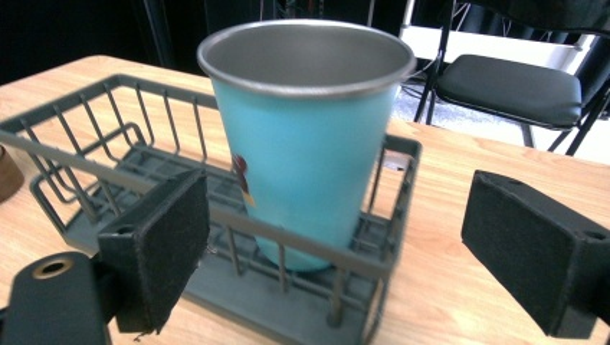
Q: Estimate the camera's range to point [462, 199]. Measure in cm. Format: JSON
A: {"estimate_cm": 29.1}
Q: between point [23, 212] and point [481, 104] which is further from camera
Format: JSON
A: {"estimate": "point [481, 104]"}
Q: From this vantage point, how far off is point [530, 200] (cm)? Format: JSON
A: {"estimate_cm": 7.0}
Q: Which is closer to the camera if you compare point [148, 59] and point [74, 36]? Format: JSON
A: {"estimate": "point [74, 36]"}
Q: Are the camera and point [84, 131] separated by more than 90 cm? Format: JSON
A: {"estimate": false}
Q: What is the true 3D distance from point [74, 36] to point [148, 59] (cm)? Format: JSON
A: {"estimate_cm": 29.5}
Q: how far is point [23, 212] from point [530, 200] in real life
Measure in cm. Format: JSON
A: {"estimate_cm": 35.0}
